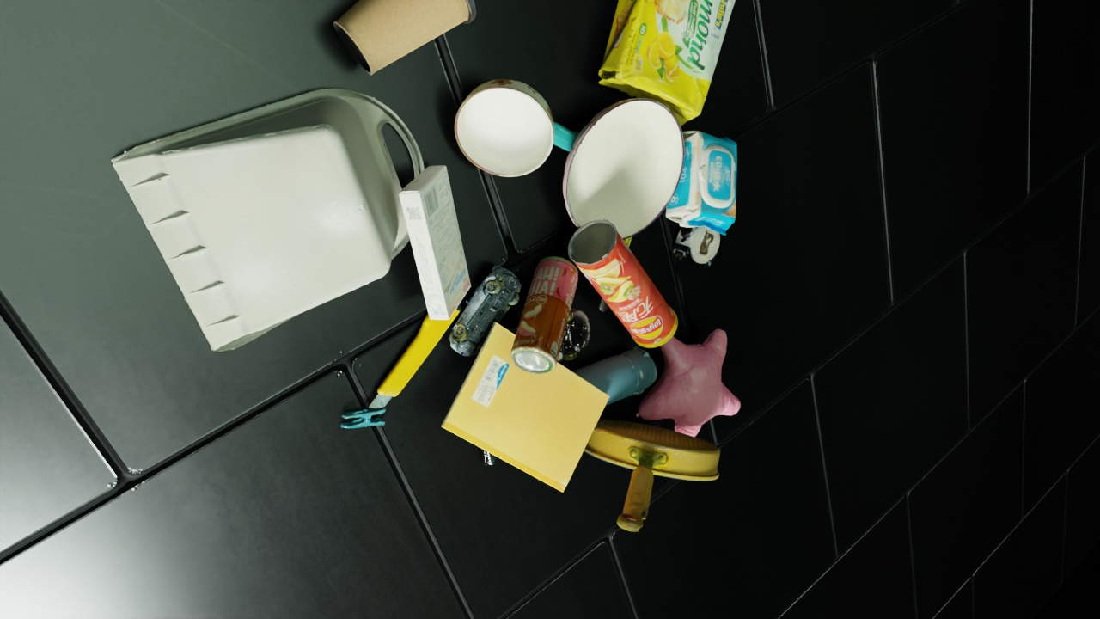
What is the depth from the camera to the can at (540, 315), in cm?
98.6
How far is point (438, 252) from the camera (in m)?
0.88
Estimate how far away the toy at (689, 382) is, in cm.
121.0
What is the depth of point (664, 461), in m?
0.99
